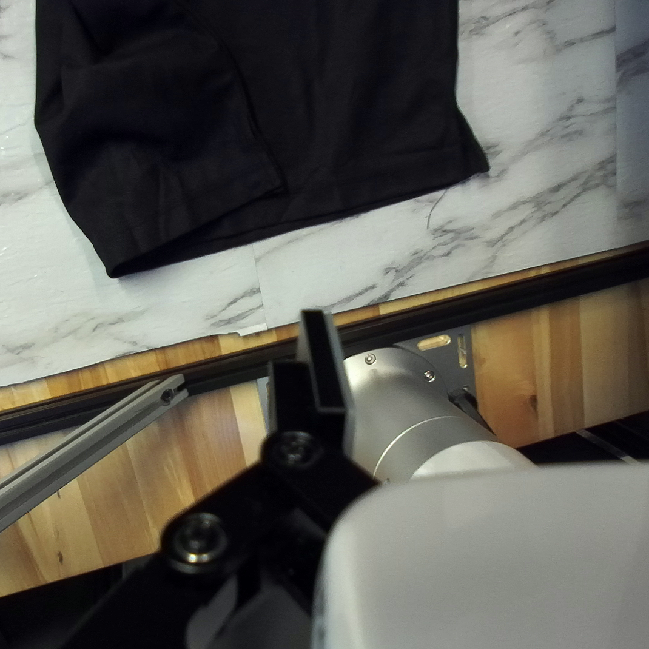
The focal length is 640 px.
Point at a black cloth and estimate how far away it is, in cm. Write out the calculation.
Pixel: (247, 115)
Opposite edges: (43, 141), (455, 64)
Span in pixels = sqrt((455 - 43)^2 + (141 - 64)^2) = 419 px
True span: about 30.1 cm
Depth = focal length * true span / span in pixels = 640 * 30.1 / 419 = 46.0 cm
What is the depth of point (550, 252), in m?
0.531
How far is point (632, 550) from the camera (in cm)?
6.9
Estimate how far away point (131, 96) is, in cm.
43.0
